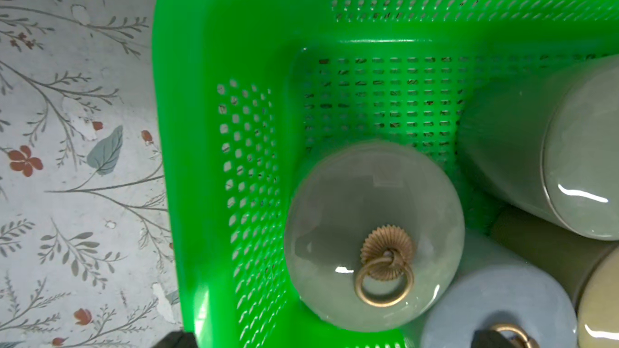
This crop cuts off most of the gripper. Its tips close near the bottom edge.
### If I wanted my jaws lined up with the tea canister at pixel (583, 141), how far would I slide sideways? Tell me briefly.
Something like 9.8 cm to the right.

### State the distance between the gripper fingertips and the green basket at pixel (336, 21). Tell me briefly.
Roughly 15.5 cm.

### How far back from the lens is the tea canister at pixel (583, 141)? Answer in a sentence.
The tea canister at pixel (583, 141) sits about 12.5 cm away.

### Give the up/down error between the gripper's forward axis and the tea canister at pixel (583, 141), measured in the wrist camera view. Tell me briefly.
Estimate: 4.3 cm up.

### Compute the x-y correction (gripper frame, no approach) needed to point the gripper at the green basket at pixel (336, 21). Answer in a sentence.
To line the gripper up with the green basket at pixel (336, 21) in its own frame, it should move 0.5 cm to the left and 8.2 cm up.

